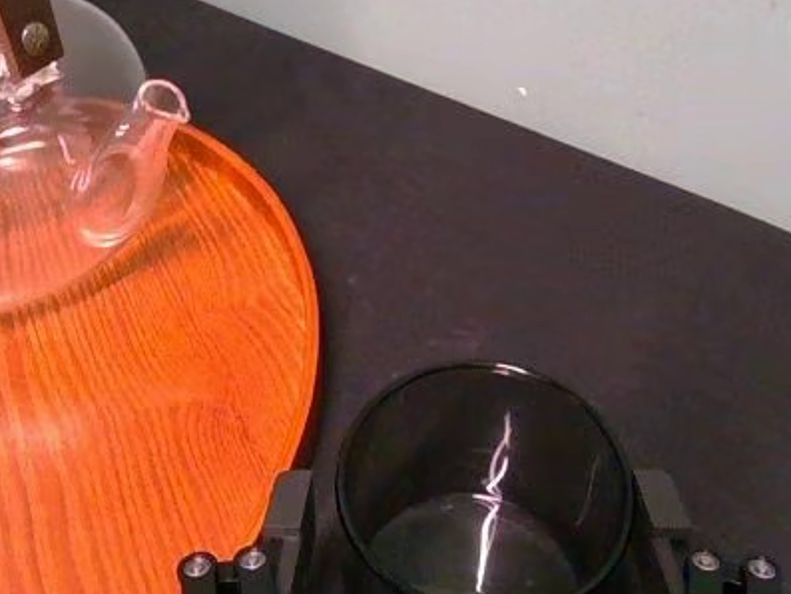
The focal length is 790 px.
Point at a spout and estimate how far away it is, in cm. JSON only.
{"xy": [118, 186], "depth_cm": 25.7}
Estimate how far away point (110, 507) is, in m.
0.22
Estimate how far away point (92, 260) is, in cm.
27.2
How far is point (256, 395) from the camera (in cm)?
25.3
